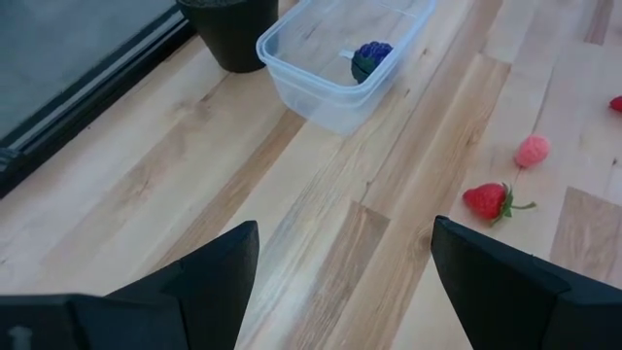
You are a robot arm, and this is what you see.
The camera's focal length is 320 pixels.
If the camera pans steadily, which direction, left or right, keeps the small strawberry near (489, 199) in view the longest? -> right
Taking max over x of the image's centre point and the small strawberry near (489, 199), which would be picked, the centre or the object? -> the object
